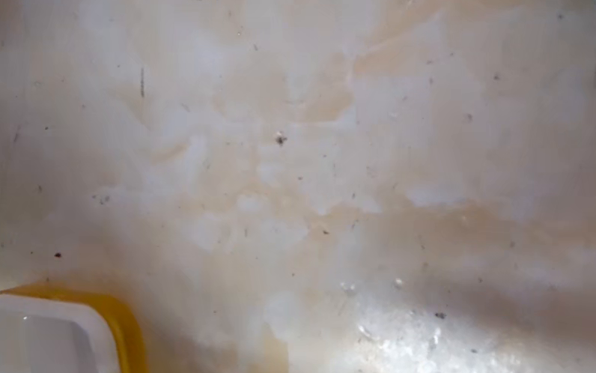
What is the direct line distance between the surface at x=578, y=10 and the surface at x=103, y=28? around 5.6 inches
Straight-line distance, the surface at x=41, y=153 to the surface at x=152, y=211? around 2.1 inches
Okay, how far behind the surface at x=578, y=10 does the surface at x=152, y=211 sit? around 2.8 inches
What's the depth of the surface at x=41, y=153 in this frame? around 8.0 inches
